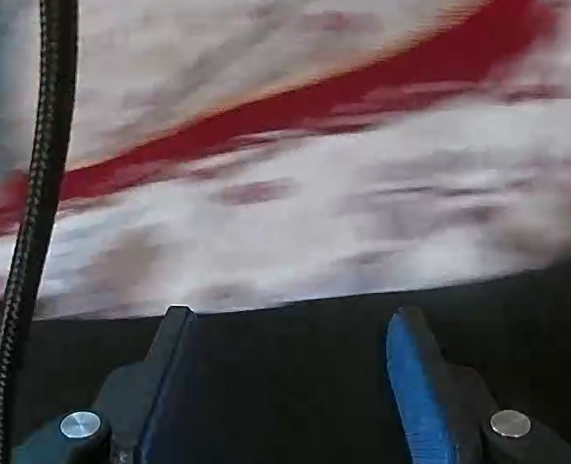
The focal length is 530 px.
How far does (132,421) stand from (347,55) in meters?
0.452

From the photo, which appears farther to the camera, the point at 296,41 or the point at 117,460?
the point at 296,41

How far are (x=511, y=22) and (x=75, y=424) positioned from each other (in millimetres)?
390

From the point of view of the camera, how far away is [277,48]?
499 mm

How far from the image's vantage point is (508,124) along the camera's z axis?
1.016ft

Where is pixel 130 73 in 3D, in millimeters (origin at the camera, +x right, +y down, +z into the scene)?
(-178, -179, 571)

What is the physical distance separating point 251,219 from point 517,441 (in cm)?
27.8

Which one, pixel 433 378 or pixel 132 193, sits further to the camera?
pixel 132 193

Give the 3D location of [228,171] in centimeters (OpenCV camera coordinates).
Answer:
(-4.5, -4.7, 41.7)

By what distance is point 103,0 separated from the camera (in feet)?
1.848

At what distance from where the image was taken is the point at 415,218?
0.924ft

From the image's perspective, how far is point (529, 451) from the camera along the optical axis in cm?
7.2

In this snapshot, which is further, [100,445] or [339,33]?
[339,33]

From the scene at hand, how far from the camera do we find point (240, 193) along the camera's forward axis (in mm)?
378

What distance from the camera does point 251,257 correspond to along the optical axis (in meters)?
0.317

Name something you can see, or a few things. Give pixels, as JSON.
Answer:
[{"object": "pants", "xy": [281, 422]}]

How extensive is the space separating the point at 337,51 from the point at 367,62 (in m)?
0.035

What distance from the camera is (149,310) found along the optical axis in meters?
0.318
